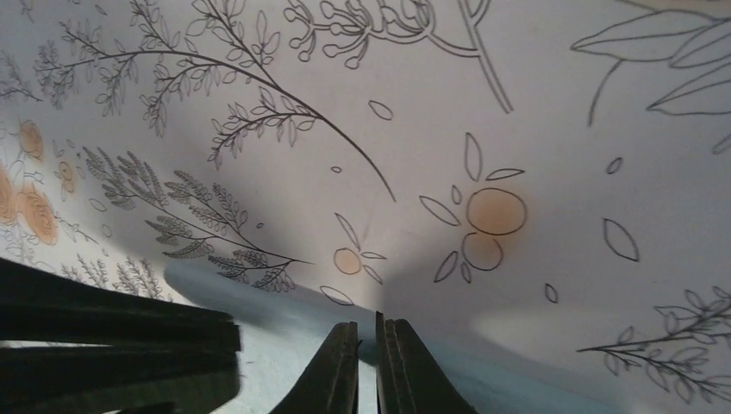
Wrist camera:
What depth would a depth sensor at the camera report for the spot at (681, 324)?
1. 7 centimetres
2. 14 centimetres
1. 7 centimetres
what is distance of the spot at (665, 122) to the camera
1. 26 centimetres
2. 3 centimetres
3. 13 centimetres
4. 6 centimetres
4. 6 centimetres
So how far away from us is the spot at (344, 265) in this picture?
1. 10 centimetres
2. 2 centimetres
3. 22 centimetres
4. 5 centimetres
1. 10 centimetres
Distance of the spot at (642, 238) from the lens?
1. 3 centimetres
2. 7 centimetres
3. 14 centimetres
2. 7 centimetres
